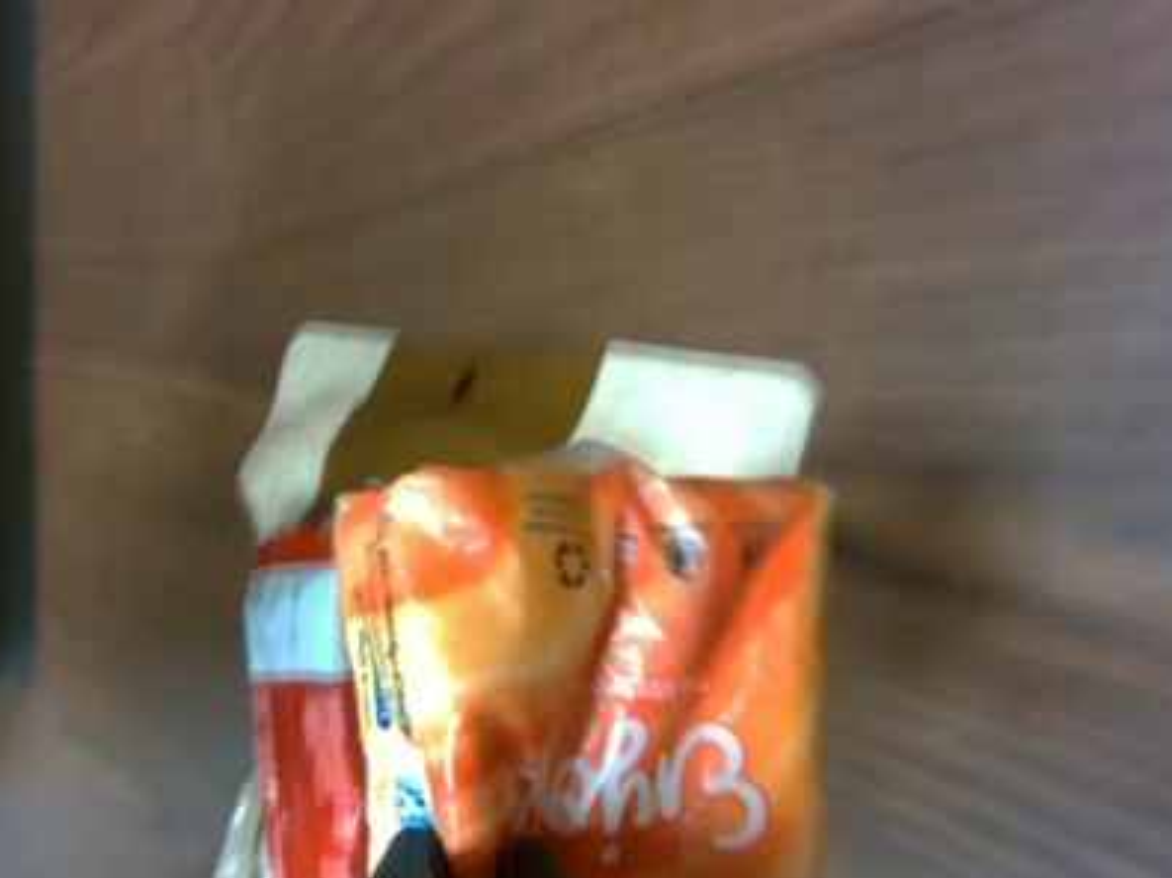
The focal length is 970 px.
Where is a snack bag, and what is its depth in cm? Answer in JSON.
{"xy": [586, 603], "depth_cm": 9.0}
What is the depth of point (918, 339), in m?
0.149
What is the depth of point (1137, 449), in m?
0.129
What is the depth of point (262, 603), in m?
0.223
